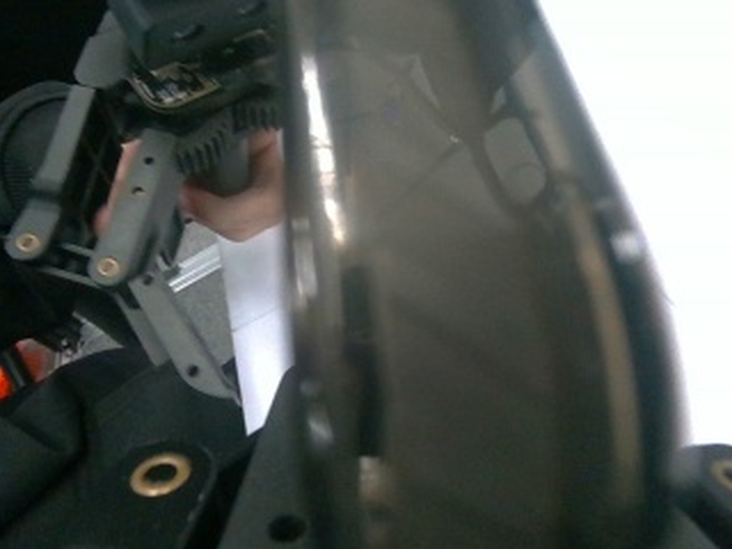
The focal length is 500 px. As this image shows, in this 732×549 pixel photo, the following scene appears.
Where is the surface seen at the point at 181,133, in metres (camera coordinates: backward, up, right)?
(-0.160, 0.046, -0.060)

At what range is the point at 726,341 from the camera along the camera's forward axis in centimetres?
19.8

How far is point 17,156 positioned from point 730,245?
325mm

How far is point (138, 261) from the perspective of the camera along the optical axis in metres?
0.139

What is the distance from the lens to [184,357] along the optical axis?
13.0 cm

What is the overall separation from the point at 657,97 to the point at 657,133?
2.8cm

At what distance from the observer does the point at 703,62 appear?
27.9cm

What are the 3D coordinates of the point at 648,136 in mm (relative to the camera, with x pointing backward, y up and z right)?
(-265, 73, 148)

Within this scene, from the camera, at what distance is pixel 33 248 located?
136 millimetres

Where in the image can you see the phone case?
(456, 284)

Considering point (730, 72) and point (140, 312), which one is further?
point (730, 72)

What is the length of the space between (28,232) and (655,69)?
0.320 m

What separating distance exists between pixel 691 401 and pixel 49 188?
0.760ft

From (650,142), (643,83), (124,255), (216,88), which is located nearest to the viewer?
(124,255)

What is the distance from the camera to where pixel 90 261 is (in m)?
0.135

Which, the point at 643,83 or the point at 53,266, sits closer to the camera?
the point at 53,266

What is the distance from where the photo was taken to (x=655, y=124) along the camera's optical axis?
0.879ft

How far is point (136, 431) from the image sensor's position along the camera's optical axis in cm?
27.7
